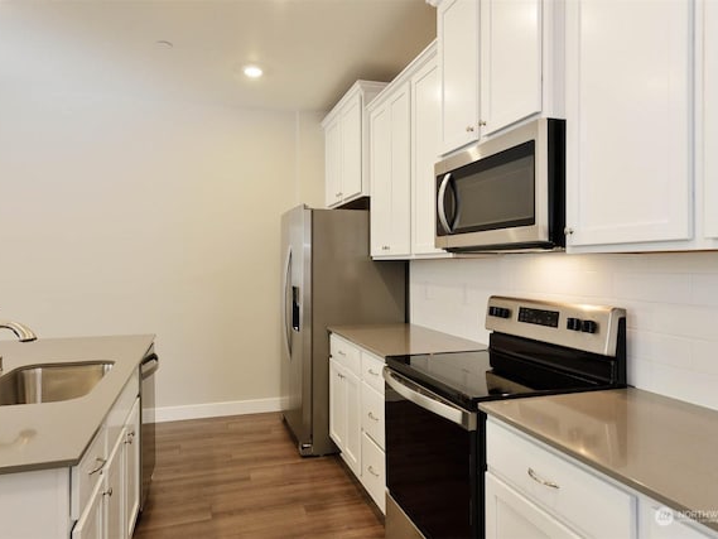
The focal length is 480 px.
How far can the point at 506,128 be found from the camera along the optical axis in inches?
70.4

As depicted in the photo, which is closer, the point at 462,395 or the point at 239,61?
the point at 462,395

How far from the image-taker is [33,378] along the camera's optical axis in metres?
2.11

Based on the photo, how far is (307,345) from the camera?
3.29m

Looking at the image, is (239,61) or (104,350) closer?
(104,350)

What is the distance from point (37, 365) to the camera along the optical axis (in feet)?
6.97

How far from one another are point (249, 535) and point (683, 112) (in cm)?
241

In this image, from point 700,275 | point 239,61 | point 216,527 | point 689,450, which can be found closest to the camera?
point 689,450

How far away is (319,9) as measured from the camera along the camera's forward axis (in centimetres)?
258

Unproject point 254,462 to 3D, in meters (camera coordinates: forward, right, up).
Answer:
(3.19, -0.70, -1.28)

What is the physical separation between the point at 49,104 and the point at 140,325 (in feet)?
6.18

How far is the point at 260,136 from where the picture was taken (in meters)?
4.25

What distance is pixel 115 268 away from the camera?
3.90 m

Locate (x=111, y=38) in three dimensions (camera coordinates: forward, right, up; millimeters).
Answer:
(2895, -1504, 1403)

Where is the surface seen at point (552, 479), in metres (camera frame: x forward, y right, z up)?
(1.22, 0.48, -0.52)

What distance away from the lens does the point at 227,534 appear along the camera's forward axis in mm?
2345

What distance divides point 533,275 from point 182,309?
2956 millimetres

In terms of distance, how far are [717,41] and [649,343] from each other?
36.8 inches

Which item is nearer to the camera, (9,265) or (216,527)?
(216,527)

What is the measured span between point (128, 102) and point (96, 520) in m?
3.47

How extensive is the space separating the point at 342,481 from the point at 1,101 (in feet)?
12.3

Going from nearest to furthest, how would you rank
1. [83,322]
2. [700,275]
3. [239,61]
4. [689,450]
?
1. [689,450]
2. [700,275]
3. [239,61]
4. [83,322]

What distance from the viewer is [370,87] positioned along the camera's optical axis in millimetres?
3344
